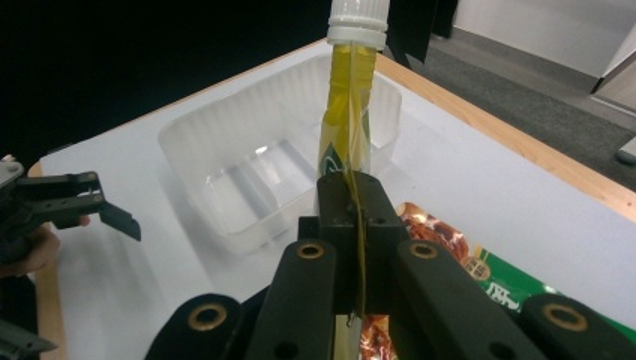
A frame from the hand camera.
From the lens, the spot at <168, 225> is about 370 millimetres away.
The distance from the camera to the spot at <425, 164> is 391 millimetres.
Out of the spot at <201, 192> and the spot at <365, 53>, the one further from the camera is the spot at <201, 192>.
A straight line from the spot at <201, 192> to the spot at <480, 38> would be 1763 millimetres long.
The distance from the camera to the spot at <68, 101> is 1095 millimetres.
